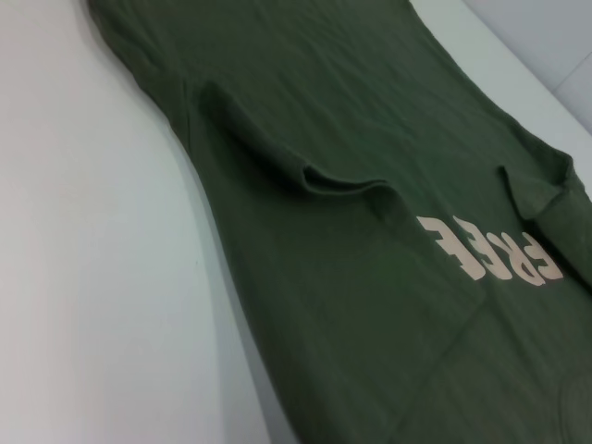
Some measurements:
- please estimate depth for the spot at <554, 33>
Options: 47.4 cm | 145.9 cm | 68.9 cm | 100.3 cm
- 100.3 cm
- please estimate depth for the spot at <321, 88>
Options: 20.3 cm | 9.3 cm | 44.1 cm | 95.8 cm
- 44.1 cm
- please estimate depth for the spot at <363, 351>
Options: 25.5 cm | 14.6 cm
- 25.5 cm
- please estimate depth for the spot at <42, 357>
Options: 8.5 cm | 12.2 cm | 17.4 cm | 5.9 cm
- 17.4 cm
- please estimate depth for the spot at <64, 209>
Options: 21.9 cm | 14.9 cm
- 21.9 cm
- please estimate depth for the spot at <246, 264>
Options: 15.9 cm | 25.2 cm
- 25.2 cm
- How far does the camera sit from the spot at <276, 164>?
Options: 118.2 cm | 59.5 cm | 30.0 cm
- 30.0 cm
